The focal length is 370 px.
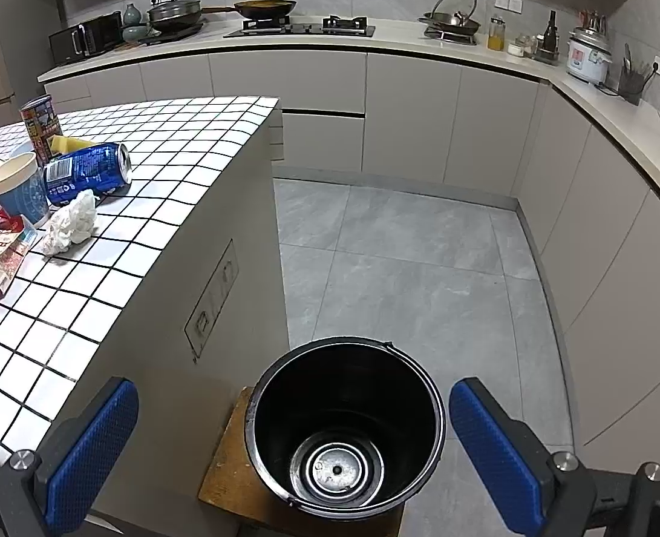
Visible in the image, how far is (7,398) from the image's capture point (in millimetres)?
198

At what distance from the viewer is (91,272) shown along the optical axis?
30.6 cm

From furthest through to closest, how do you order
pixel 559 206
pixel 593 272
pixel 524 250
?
pixel 524 250, pixel 559 206, pixel 593 272

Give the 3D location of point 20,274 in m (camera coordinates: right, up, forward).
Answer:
(-0.331, -0.006, 0.297)

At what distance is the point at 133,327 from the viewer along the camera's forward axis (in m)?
0.302

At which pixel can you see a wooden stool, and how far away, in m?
(228, 479), 0.562 m

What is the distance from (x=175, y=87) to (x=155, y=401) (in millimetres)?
1854

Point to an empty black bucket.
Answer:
(343, 425)

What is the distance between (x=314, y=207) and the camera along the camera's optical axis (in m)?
1.870

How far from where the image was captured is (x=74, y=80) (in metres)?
1.686

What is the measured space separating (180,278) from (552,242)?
151.8cm

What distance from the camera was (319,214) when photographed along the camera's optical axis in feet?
5.986

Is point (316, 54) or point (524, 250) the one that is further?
point (524, 250)

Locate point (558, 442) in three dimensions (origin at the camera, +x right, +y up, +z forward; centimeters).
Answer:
(80.3, -58.5, 100.1)

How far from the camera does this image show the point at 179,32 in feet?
5.565

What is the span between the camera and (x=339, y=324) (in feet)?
4.448

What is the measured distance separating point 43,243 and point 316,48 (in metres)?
1.580

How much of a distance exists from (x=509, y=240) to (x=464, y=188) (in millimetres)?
369

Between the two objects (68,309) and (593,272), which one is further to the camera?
(593,272)
